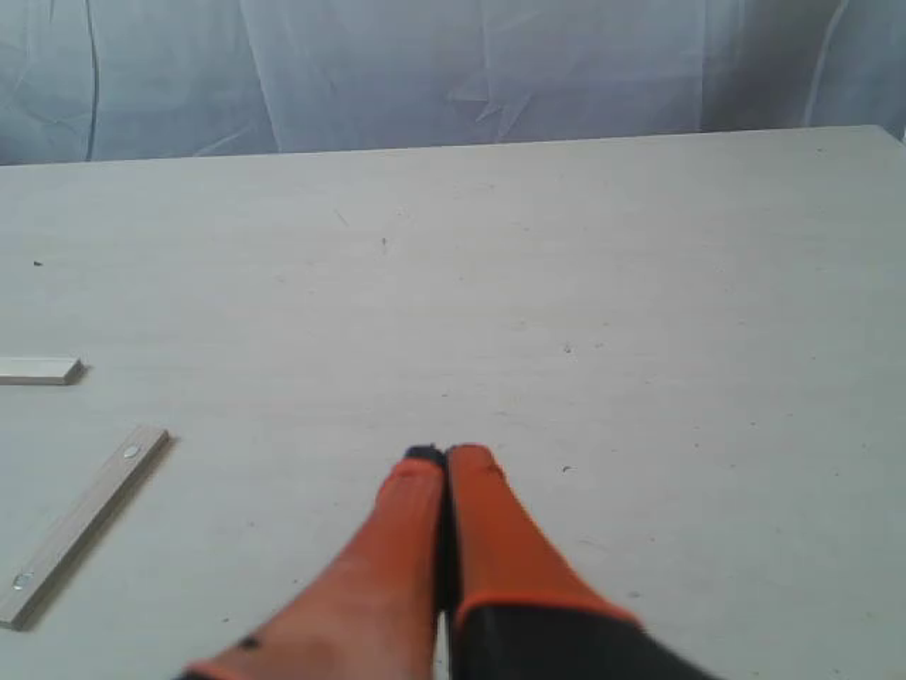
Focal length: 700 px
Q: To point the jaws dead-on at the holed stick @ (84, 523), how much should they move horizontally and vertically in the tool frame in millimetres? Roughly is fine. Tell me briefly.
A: About 169 mm left and 137 mm down.
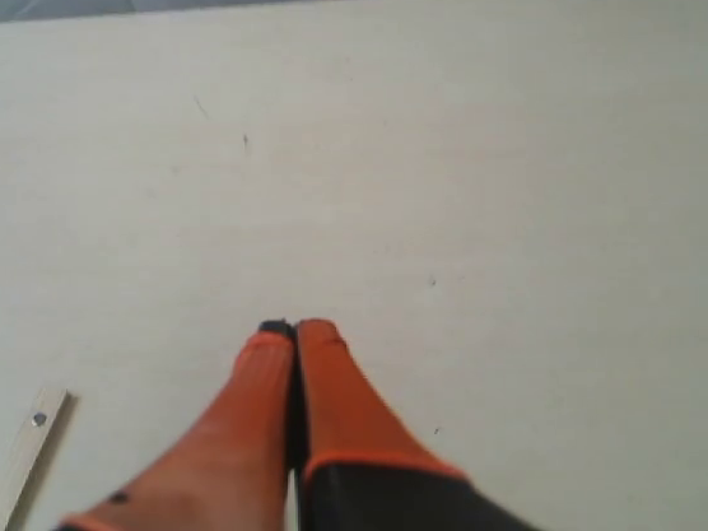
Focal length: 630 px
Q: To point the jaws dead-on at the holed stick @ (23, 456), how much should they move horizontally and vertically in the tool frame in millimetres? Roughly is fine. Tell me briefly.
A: About 150 mm left and 183 mm down.
